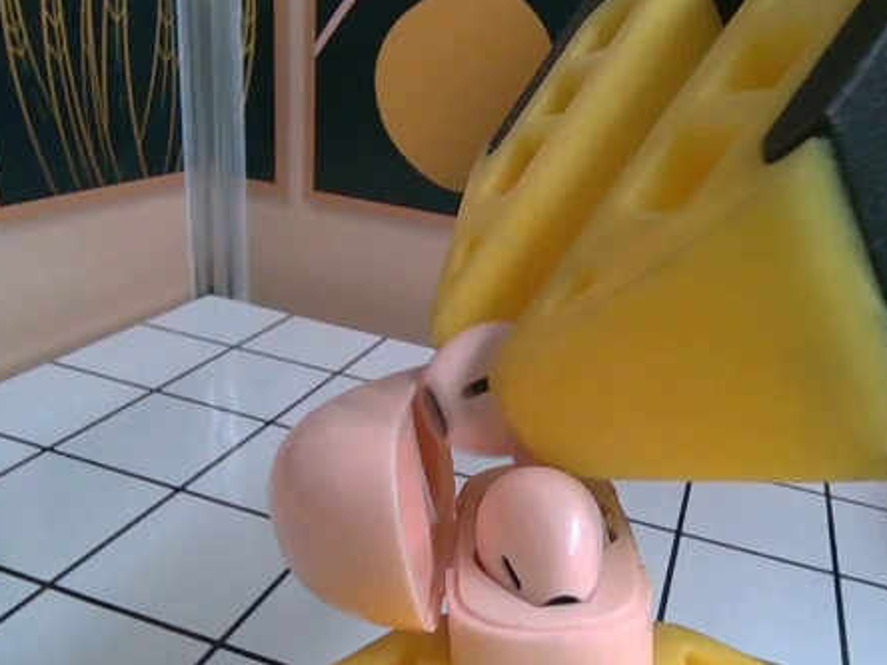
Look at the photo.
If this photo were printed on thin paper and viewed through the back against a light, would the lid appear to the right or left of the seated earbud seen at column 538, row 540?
Right
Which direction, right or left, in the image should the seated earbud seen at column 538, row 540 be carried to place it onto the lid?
Left
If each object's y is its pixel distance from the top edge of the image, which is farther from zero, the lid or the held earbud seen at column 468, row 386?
The lid
